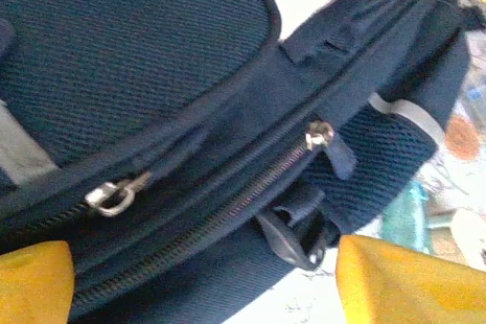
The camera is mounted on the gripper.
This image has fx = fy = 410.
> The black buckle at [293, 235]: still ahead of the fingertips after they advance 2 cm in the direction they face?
Yes
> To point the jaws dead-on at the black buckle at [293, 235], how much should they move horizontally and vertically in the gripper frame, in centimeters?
4 right / 4 down
